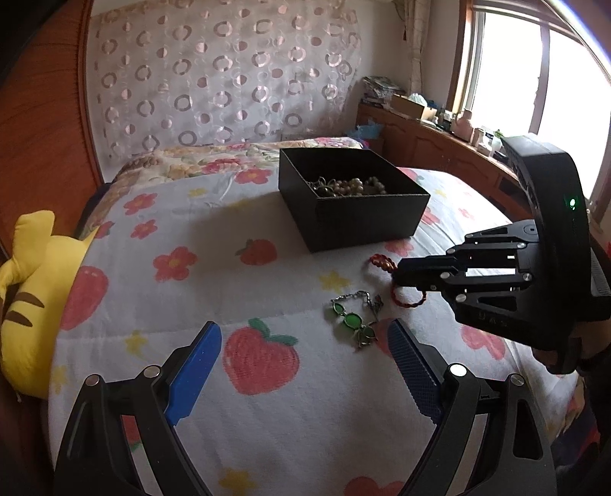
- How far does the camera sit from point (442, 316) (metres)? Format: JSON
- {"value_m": 0.173}
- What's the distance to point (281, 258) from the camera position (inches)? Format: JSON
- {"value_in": 8.1}
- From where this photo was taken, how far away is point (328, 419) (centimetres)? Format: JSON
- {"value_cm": 11.4}
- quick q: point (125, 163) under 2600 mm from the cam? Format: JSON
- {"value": true}
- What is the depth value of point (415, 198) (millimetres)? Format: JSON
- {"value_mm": 205}
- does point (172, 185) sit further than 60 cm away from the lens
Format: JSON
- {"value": false}
